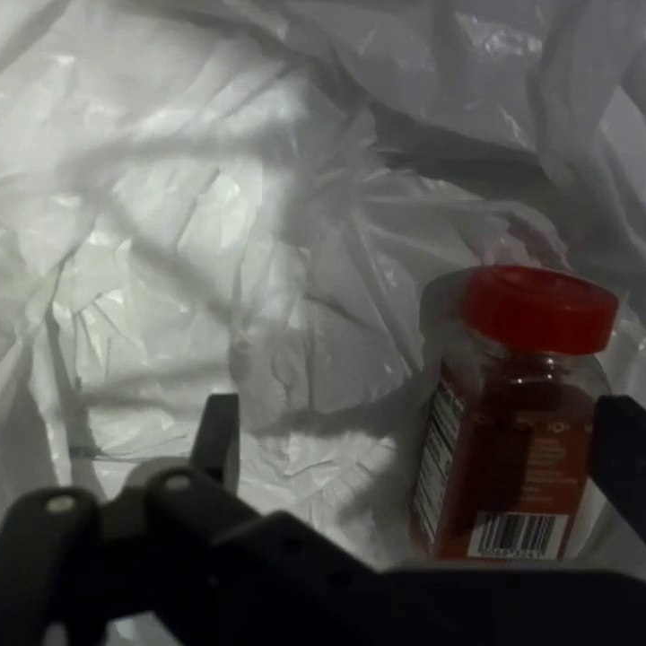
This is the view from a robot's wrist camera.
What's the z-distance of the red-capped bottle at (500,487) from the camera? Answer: 20.0 cm
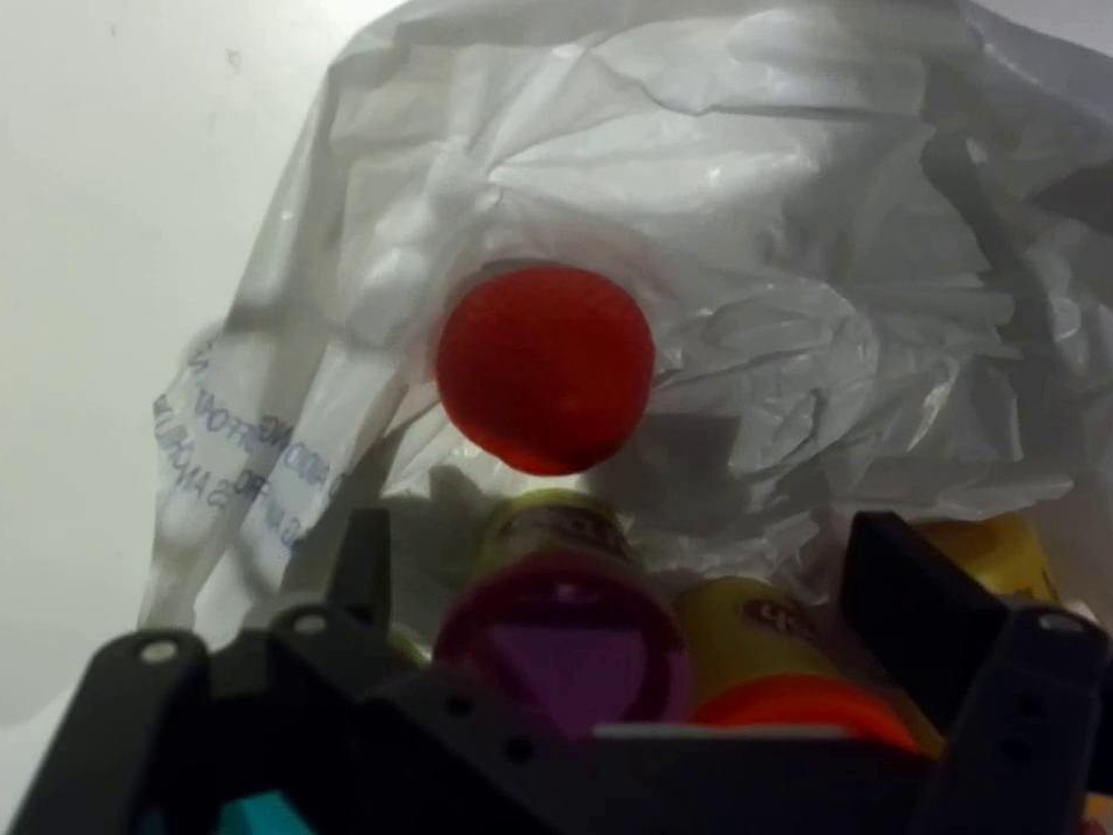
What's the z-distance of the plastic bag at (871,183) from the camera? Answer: 16.6 cm
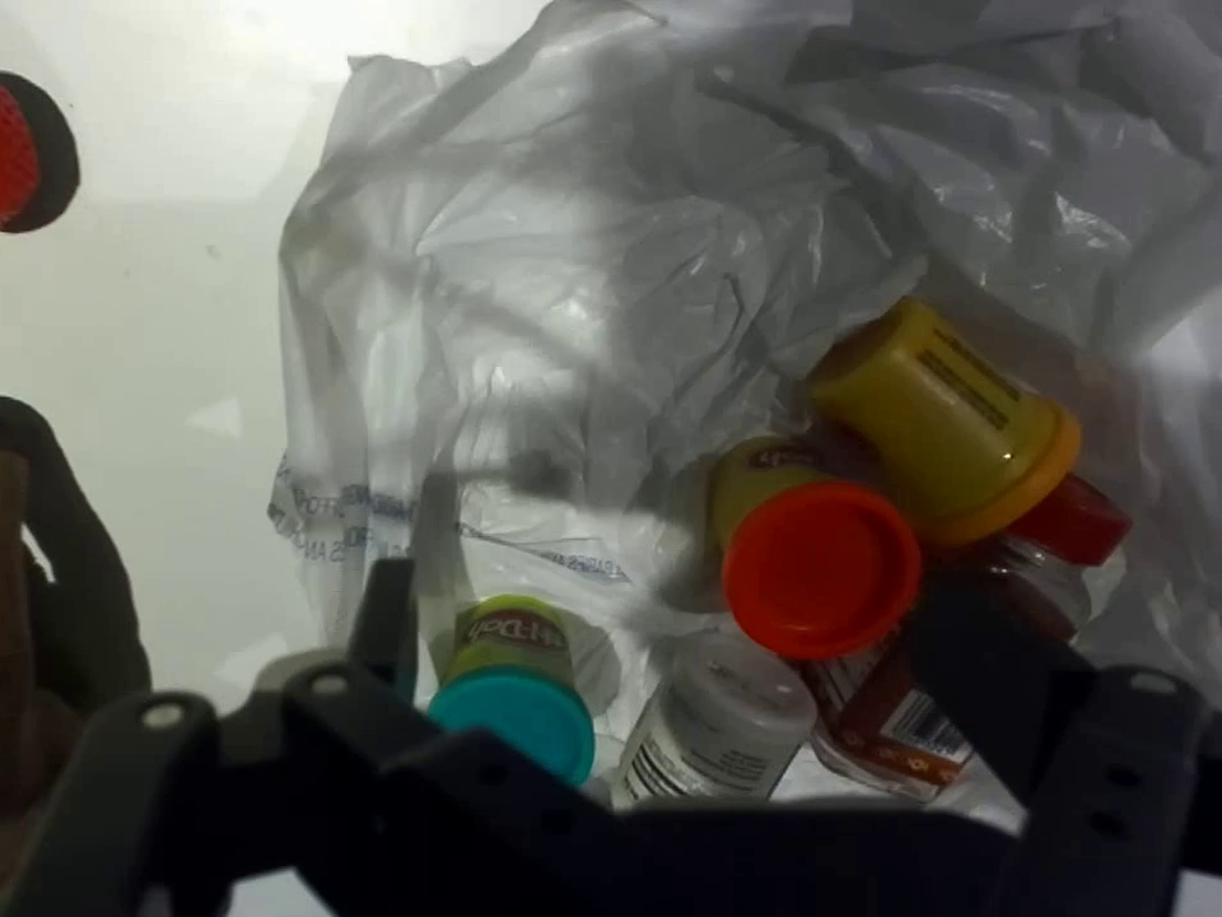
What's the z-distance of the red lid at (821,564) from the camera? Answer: 24.5 cm
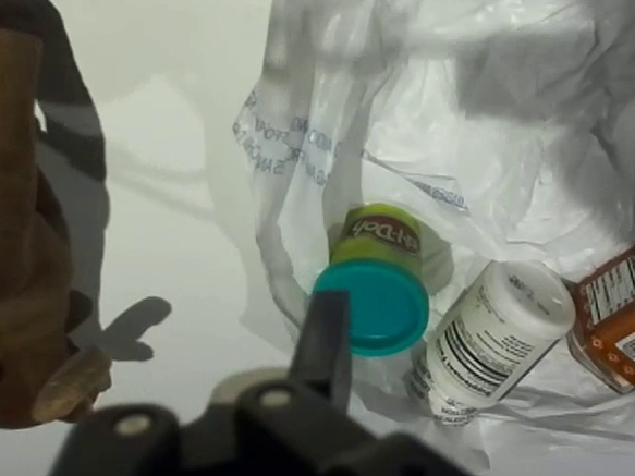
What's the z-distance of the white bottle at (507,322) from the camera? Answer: 35.1 cm
